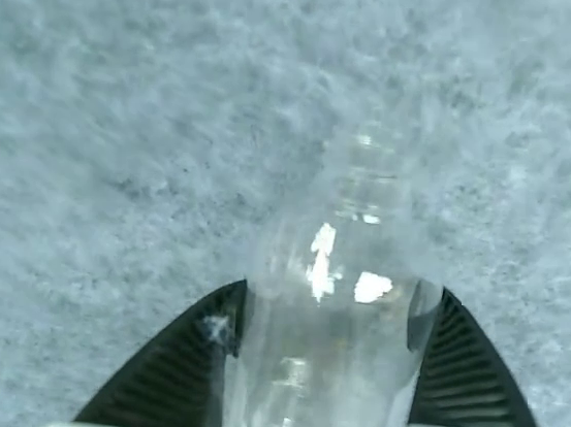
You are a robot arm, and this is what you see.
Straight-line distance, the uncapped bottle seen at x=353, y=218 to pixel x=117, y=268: 7.3 centimeters.
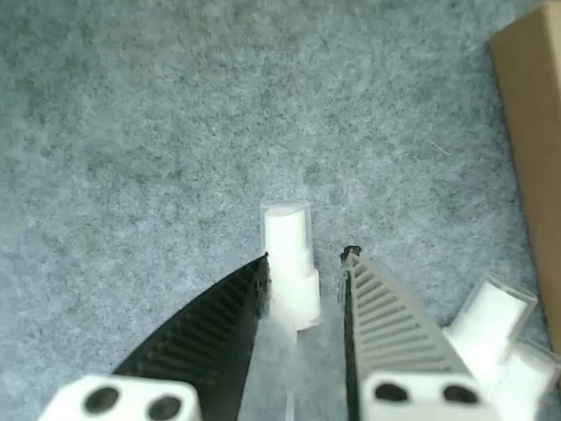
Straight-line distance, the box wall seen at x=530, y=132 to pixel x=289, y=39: 7.9 centimeters.
